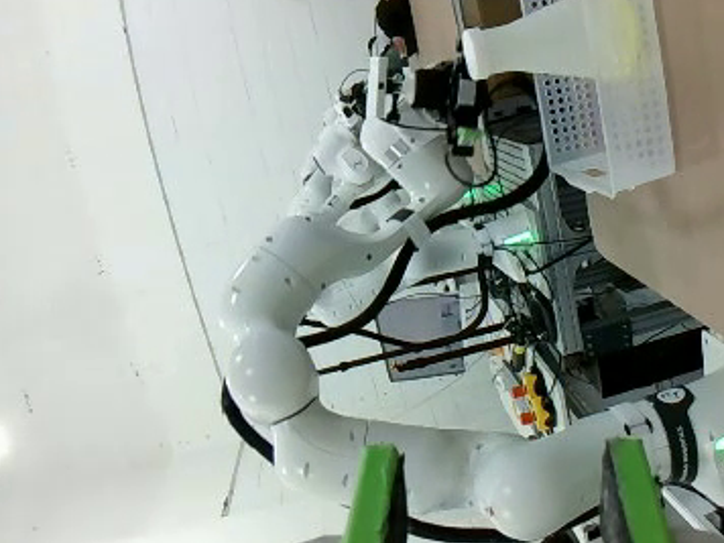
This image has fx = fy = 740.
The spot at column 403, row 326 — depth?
9.6 ft

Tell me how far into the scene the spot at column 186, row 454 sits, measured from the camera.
15.2 ft

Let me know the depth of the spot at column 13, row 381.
14.4 ft

